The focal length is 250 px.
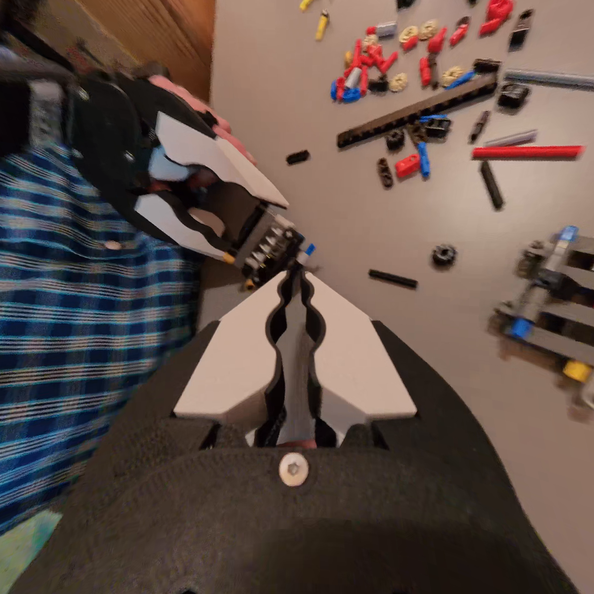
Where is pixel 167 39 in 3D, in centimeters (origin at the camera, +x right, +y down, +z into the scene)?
(-27.9, -55.5, 53.6)

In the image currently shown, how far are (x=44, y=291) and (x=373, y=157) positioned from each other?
25.2cm

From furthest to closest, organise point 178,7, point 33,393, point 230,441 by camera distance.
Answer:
point 178,7 → point 33,393 → point 230,441

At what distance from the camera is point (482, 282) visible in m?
0.138

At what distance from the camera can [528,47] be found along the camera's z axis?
150mm

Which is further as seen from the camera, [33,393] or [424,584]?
[33,393]

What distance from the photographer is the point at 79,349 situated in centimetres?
17.6

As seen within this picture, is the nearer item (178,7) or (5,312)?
(5,312)

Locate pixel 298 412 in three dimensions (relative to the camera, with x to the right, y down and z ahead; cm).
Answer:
(0.1, 8.1, 17.5)

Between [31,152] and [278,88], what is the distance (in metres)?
0.230

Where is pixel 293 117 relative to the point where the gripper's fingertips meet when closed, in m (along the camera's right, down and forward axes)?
(-0.004, -0.159, 0.088)

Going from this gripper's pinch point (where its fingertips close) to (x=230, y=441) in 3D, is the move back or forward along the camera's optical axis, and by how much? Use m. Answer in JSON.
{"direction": "back", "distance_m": 0.096}

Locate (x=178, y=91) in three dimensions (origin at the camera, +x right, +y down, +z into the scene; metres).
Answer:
(-0.097, -0.168, 0.204)

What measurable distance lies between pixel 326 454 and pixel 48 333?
0.674 feet

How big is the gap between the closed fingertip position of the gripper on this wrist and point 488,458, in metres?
0.117

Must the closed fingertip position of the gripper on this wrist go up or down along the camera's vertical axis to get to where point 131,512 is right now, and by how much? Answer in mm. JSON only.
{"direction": "down", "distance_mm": 52}

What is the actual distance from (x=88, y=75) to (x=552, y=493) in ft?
1.118

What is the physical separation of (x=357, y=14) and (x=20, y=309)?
0.358 meters

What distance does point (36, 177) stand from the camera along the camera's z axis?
202 mm

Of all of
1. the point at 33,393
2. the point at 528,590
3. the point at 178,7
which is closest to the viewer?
the point at 528,590

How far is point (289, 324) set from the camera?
0.194 meters

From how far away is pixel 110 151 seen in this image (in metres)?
0.179

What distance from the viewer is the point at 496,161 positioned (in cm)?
14.7

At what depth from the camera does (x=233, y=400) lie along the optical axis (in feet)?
0.217

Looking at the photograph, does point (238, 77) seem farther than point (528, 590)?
Yes

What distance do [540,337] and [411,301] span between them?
0.059 meters

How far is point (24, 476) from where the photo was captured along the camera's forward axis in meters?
0.155
